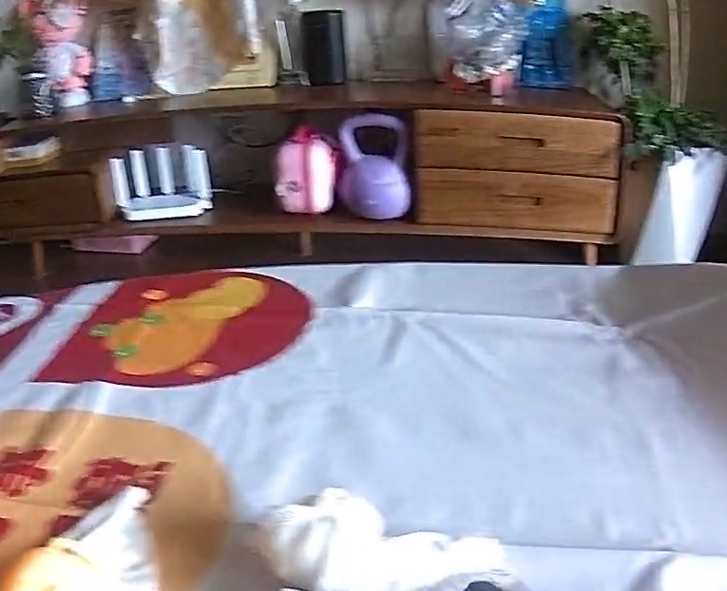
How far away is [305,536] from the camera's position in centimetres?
30.6

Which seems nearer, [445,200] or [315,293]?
[315,293]

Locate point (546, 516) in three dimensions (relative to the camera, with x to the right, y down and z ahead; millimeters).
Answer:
(109, 122, 387)

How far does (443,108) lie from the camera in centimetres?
166.3

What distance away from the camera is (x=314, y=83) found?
1909 mm

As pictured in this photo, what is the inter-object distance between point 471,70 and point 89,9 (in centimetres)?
110.0

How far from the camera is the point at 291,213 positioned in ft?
6.137

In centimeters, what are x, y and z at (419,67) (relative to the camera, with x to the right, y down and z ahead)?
(17.6, -65.1, 195.7)

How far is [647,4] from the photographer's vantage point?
1649 mm

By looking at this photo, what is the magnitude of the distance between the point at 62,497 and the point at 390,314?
1.042ft

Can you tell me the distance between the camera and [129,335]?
58.7cm

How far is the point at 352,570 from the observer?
30.2cm

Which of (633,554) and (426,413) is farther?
(426,413)

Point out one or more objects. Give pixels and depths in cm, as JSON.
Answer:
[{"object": "wooden sideboard", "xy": [512, 153], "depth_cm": 168.3}, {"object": "purple kettlebell", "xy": [373, 168], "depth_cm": 175.8}]

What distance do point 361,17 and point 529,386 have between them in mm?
1649

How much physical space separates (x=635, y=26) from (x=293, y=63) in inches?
37.07

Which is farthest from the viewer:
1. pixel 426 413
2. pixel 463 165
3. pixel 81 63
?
pixel 81 63

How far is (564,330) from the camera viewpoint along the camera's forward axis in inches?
23.18
